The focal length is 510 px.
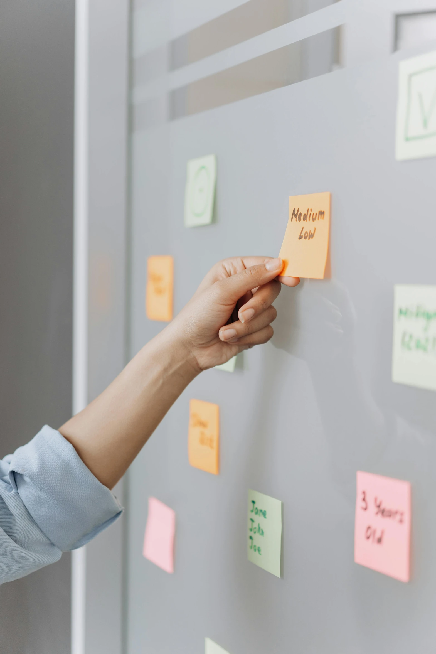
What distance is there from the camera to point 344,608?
1.75 ft

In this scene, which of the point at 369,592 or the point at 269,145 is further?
the point at 269,145

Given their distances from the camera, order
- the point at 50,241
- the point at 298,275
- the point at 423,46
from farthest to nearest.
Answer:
the point at 50,241
the point at 298,275
the point at 423,46

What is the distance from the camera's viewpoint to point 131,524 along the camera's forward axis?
3.14 ft

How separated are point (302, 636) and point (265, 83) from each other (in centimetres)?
64

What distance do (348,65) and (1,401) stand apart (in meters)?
0.79

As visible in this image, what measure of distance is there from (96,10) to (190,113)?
36cm

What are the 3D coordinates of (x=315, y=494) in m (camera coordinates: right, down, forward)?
(0.11, 0.19, 0.57)

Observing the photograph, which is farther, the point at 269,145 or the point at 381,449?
the point at 269,145

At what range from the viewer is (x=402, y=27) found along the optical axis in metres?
0.46

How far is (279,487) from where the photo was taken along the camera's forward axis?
0.62m

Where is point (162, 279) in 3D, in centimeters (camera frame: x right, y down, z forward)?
(-9, -8, 84)

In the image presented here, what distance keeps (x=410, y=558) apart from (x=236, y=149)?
51 centimetres

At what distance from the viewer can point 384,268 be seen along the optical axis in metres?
0.49

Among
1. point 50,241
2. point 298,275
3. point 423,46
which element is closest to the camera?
point 423,46

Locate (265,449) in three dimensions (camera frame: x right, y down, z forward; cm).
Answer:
(6, 15, 64)

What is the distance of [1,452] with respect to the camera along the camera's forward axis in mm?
957

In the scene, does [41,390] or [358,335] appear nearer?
[358,335]

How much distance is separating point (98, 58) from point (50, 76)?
0.10m

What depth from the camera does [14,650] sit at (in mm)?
986

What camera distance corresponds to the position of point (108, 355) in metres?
0.98

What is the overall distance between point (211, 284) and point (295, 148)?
0.61 ft

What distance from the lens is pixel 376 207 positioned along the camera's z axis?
0.49 m
